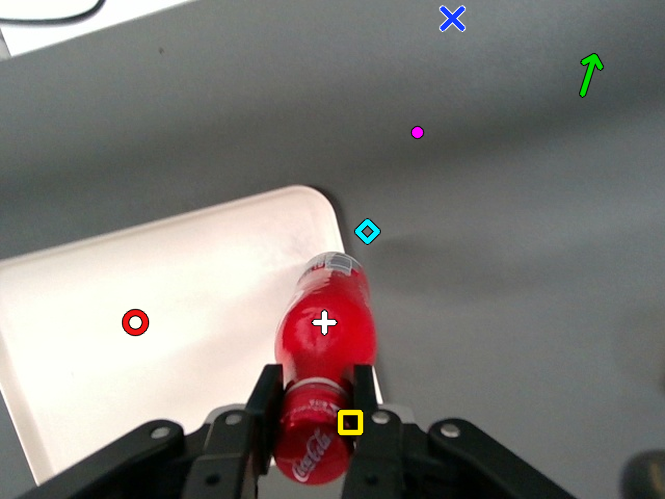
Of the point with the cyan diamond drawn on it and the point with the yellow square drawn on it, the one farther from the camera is the point with the cyan diamond drawn on it.
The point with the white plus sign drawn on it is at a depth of 164 millimetres.
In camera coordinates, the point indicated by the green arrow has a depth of 352 millimetres.
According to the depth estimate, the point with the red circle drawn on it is 394 millimetres from the camera.
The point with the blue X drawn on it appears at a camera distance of 350 millimetres.
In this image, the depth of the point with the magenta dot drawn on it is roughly 364 millimetres.
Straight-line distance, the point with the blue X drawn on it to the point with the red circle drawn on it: 412 millimetres.
